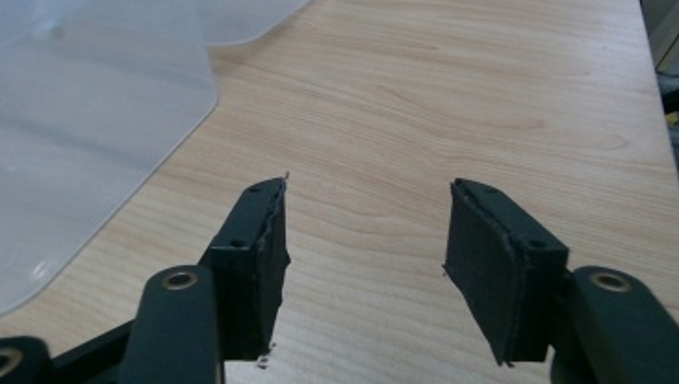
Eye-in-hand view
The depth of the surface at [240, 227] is 79 mm.
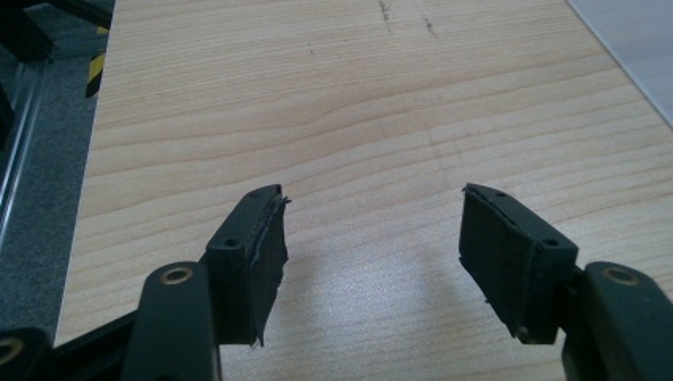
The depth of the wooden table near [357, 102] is 164 mm.
